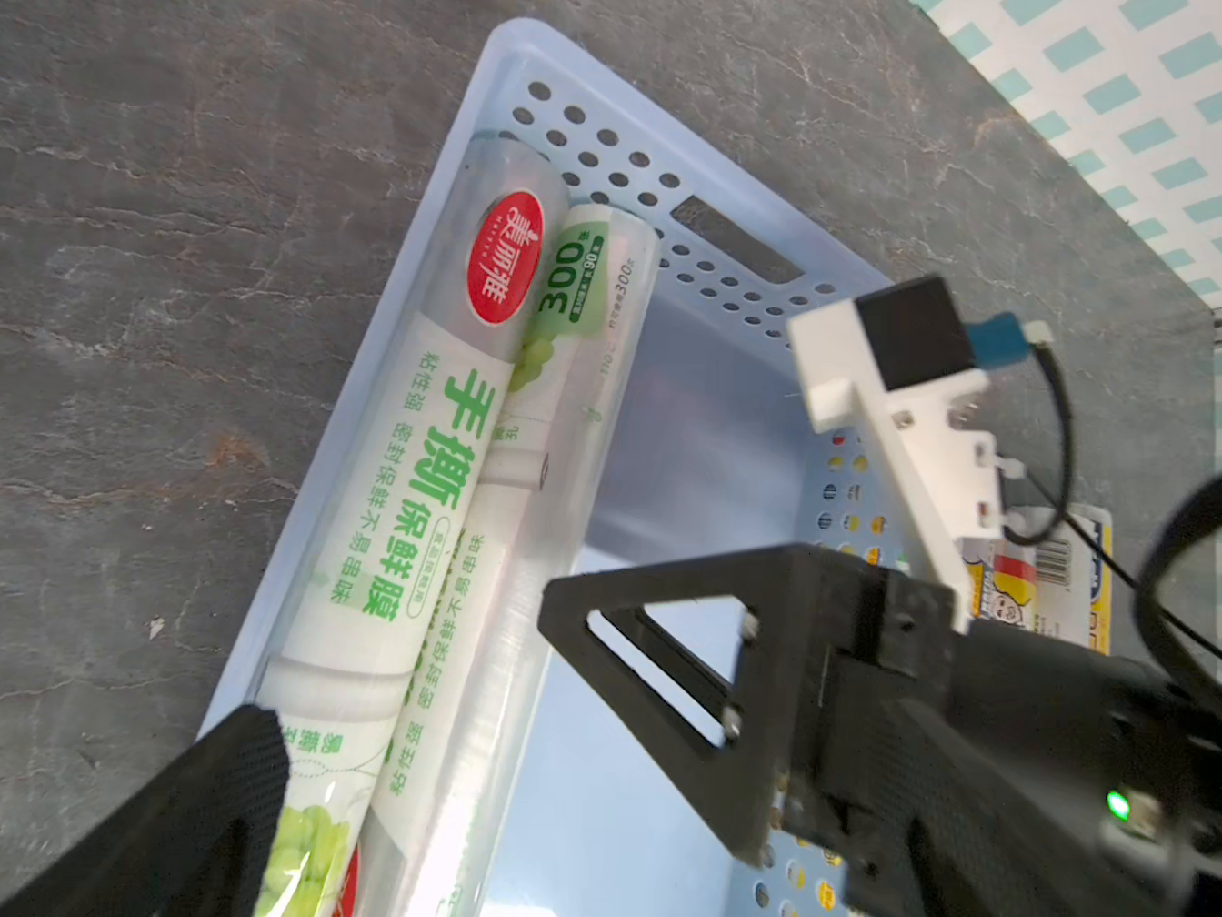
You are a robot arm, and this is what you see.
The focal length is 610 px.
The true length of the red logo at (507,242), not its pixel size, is 5.0 cm.
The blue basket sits 31.1 cm from the camera.
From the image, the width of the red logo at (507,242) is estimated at 2.5 cm.
